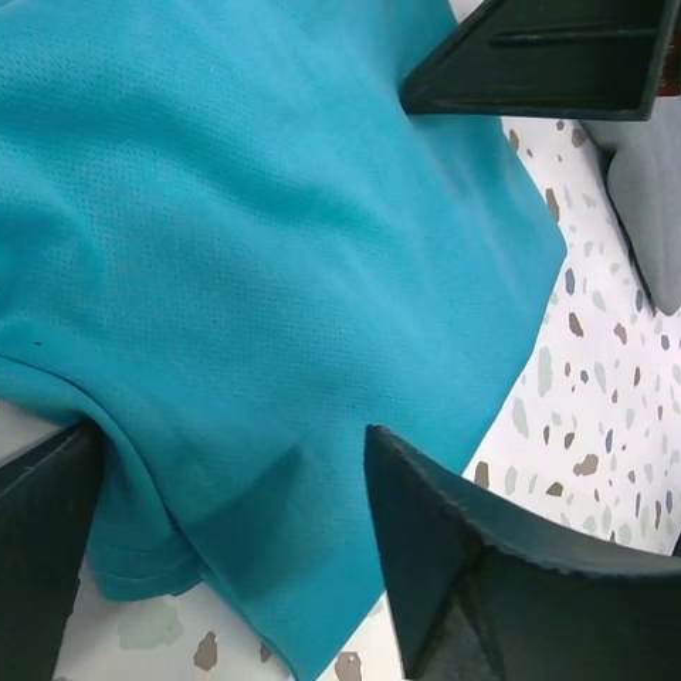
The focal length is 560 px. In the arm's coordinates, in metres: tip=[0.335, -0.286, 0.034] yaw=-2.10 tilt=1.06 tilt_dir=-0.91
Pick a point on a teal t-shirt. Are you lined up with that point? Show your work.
Teal t-shirt: pixel (170, 220)
Where the gripper would land if lowered vertically: (223, 435)
Offset right in the picture ≈ -0.019 m
Offset up in the picture ≈ 0.056 m
Picture right, in the arm's axes = (cos(yaw), sin(yaw)) = (cos(-2.10), sin(-2.10)) = (-0.505, -0.863)
Picture up, in the arm's axes = (-sin(yaw), cos(yaw)) = (0.863, -0.505)
Move = offset right * picture right + offset up * picture up = -0.019 * (-0.505, -0.863) + 0.056 * (0.863, -0.505) = (0.058, -0.012) m
New position = tip + move = (0.335, -0.286) + (0.058, -0.012) = (0.393, -0.298) m
Distance to move = sqrt(0.058^2 + (-0.012)^2) = 0.059 m
Lined up (within 0.02 m)? 0.059 >= 0.02, so no
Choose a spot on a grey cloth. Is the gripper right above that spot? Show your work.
Grey cloth: pixel (659, 155)
Where the gripper would land if lowered vertically: (223, 435)
Offset right in the picture ≈ 0.308 m
Offset up in the picture ≈ 0.163 m
Picture right, in the arm's axes = (cos(yaw), sin(yaw)) = (cos(-2.10), sin(-2.10)) = (-0.505, -0.863)
Picture up, in the arm's axes = (-sin(yaw), cos(yaw)) = (0.863, -0.505)
Move = offset right * picture right + offset up * picture up = 0.308 * (-0.505, -0.863) + 0.163 * (0.863, -0.505) = (-0.015, -0.348) m
New position = tip + move = (0.335, -0.286) + (-0.015, -0.348) = (0.320, -0.634) m
Distance to move = sqrt((-0.015)^2 + (-0.348)^2) = 0.348 m
Lined up (within 0.02 m)? 0.348 >= 0.02, so no
